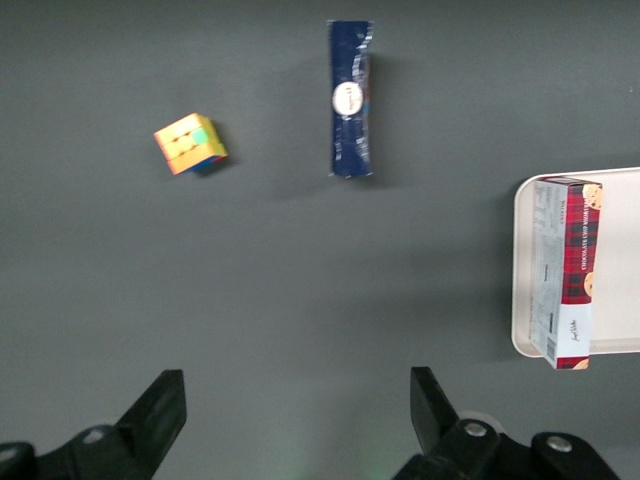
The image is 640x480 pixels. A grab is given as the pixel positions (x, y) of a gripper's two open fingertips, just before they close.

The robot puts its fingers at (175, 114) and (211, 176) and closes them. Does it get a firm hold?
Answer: Yes

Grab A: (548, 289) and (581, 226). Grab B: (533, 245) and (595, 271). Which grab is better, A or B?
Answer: B

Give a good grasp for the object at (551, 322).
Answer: [[532, 281], [600, 250]]

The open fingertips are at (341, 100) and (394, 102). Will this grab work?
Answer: No

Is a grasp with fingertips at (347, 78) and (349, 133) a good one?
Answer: No

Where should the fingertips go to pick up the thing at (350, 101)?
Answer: [[322, 106], [375, 105]]

